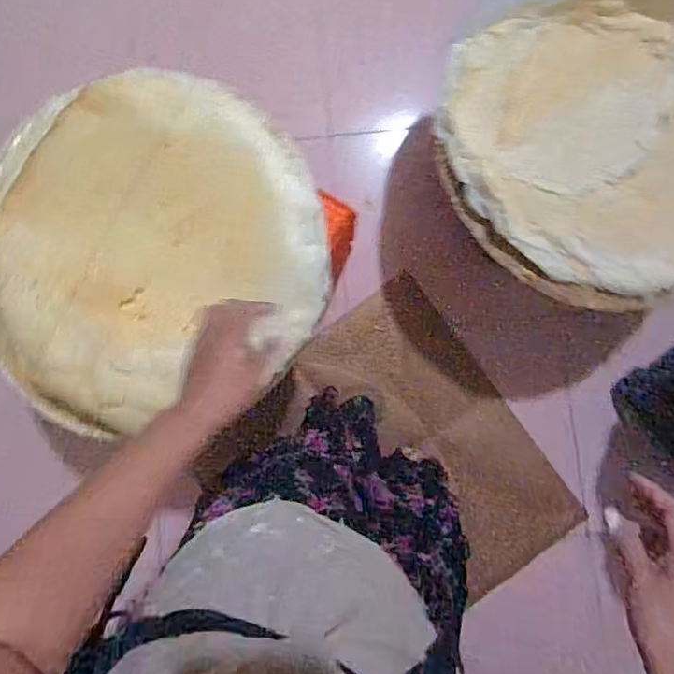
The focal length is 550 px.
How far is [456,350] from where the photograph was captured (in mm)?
1224

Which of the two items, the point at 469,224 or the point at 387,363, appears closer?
the point at 469,224

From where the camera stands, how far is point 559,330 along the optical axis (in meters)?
1.227

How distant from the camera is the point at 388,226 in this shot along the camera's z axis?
1195 millimetres

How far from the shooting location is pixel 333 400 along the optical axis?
1160 millimetres

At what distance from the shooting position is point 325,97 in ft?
3.978

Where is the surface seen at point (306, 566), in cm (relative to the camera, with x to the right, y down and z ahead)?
(-3.2, 21.3, 57.5)

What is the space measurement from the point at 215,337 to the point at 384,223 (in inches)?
29.15

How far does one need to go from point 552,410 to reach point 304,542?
829 mm

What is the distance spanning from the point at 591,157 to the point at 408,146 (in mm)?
487

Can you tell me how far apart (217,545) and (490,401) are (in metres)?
0.764

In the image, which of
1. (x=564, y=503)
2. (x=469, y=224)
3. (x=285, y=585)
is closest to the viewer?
(x=285, y=585)

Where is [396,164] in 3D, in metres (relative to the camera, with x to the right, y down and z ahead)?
(0.131, -0.380, 1.158)

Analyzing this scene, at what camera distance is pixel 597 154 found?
2.419 ft

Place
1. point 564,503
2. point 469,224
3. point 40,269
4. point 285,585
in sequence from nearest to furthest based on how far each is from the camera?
point 285,585, point 40,269, point 469,224, point 564,503

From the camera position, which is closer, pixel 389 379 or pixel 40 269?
pixel 40 269

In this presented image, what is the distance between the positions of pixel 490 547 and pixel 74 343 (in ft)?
2.824

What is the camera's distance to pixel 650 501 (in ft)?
1.697

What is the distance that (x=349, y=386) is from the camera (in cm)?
122.5

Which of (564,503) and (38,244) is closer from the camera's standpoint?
(38,244)

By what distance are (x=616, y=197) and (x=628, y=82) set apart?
0.167 meters

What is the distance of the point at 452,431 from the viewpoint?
3.950 ft

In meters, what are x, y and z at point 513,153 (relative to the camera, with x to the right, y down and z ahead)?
(0.252, -0.262, 0.757)
